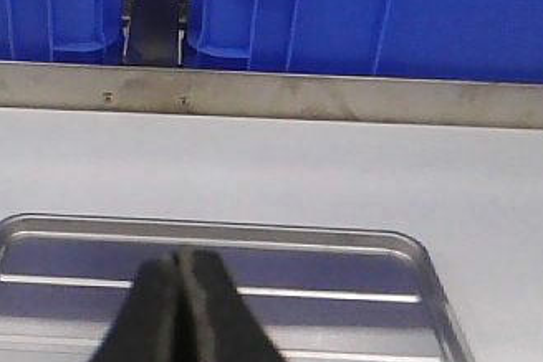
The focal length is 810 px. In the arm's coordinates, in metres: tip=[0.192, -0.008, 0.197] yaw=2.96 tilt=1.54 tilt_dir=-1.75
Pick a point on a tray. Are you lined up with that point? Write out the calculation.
Tray: pixel (353, 304)
Spot straight below the gripper: below the picture
Error right in the picture ≈ 0.097 m
Error up in the picture ≈ 0.248 m
Picture right, in the arm's axes = (cos(yaw), sin(yaw)) = (cos(2.96), sin(2.96)) = (-0.984, 0.181)
Picture up, in the arm's axes = (-sin(yaw), cos(yaw)) = (-0.181, -0.984)
Move = error right × picture right + error up × picture up = 0.097 × (-0.984, 0.181) + 0.248 × (-0.181, -0.984) = (-0.140, -0.226) m
New position = tip + move = (0.192, -0.008) + (-0.140, -0.226) = (0.052, -0.234) m
Length of the move = √((-0.140)² + (-0.226)²) = 0.266 m
Lined up (within 0.02 m)? 0.266 ≥ 0.02, so no
